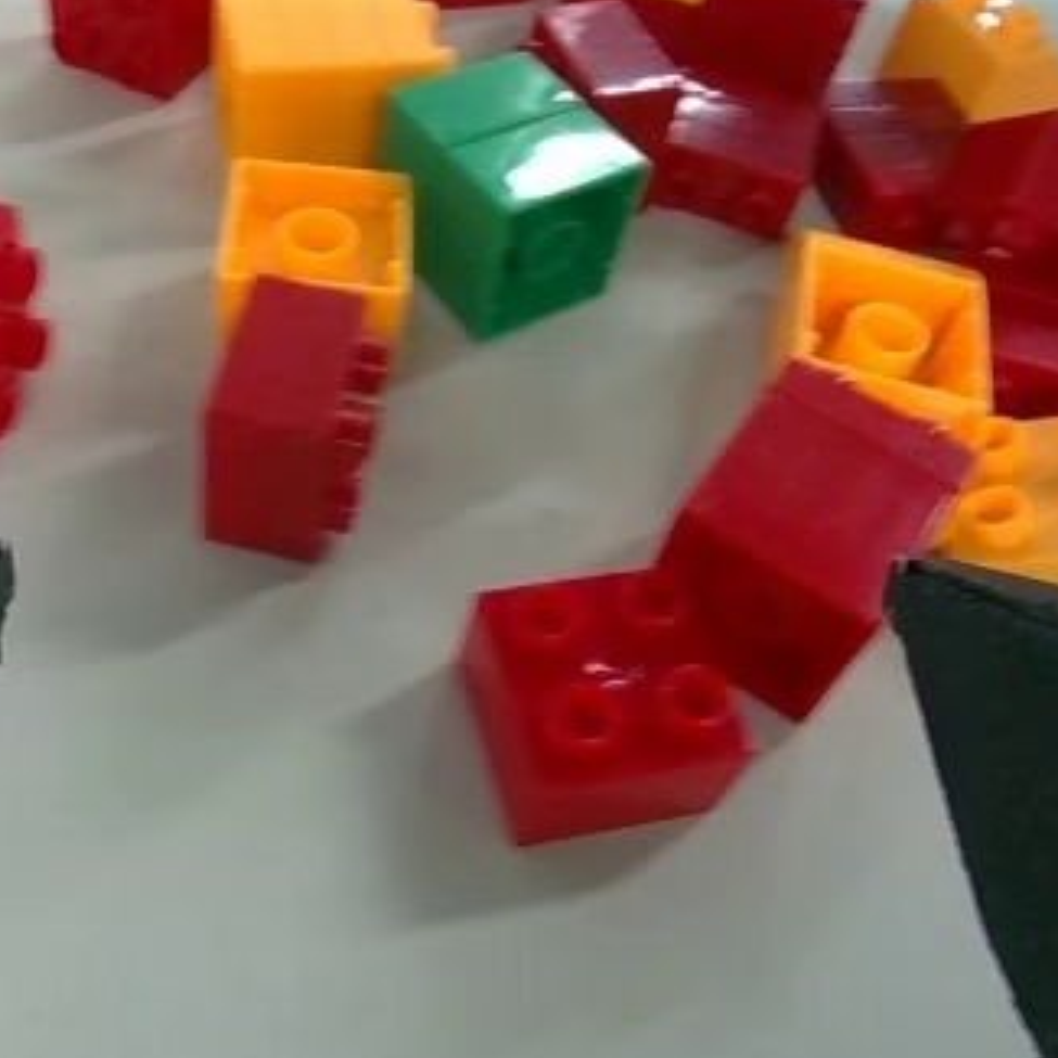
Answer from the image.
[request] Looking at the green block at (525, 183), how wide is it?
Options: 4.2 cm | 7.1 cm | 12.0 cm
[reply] 4.2 cm
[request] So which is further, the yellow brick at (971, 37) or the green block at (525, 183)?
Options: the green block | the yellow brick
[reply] the yellow brick
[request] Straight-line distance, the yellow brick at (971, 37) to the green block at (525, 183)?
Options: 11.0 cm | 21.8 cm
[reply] 11.0 cm
